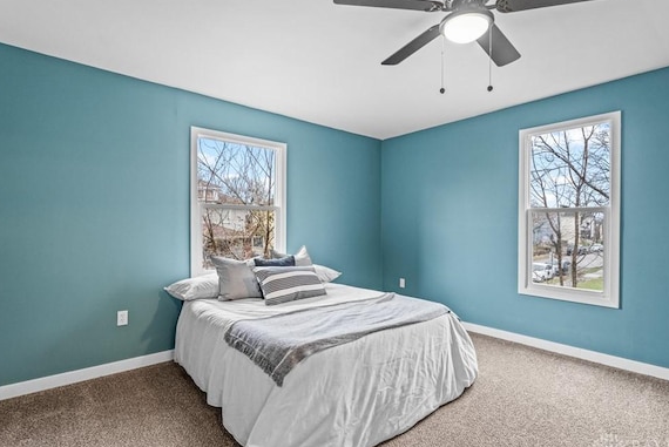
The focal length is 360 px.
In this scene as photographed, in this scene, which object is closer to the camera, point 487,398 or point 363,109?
point 487,398

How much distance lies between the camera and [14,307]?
8.50ft

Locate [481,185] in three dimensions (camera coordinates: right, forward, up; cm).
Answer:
(167, 398, 43)

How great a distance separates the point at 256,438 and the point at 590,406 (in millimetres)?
2201

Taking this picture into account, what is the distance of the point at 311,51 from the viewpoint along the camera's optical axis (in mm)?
2570

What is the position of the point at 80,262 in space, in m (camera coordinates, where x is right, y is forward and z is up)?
(-1.95, 2.82, -0.29)

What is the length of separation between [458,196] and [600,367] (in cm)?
211

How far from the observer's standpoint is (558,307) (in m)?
3.38

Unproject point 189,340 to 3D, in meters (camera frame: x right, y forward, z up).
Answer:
(-1.12, 2.85, -0.91)

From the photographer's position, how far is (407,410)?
217 centimetres

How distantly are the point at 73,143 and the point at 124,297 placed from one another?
1269mm

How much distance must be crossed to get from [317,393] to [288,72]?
238 cm

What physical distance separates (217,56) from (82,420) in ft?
8.49

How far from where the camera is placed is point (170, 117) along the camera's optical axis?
3.25 meters

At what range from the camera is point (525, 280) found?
3.62 meters

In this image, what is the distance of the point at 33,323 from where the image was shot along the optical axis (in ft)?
8.71

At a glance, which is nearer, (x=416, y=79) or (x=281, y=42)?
(x=281, y=42)

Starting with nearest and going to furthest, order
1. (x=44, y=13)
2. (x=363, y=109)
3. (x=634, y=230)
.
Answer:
(x=44, y=13) < (x=634, y=230) < (x=363, y=109)

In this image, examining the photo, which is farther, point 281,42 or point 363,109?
point 363,109

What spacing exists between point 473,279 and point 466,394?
1.73 metres

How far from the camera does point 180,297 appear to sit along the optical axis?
9.96ft

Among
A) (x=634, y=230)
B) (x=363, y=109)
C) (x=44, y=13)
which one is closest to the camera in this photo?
(x=44, y=13)

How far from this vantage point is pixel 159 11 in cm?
213
